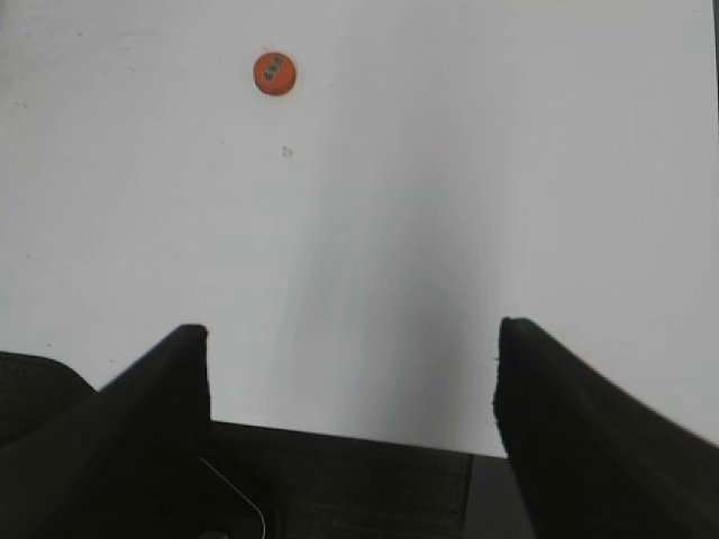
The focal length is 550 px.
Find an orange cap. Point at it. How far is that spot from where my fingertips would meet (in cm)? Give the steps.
Where the fingertips would meet: at (356, 364), depth ≈ 12.1 cm
Orange cap: at (275, 73), depth ≈ 38.0 cm
Ahead = object depth - fingertip depth = 38.0 - 12.1 = 25.9 cm
Right of the fingertips ≈ -5.8 cm
Down from the fingertips ≈ -14.6 cm
Distance = √(ahead² + right² + down²) = √(25.9² + (-5.8)² + (-14.6)²) = 30.3 cm
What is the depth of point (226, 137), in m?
0.383
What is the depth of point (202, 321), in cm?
35.1
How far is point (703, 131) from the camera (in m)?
0.404
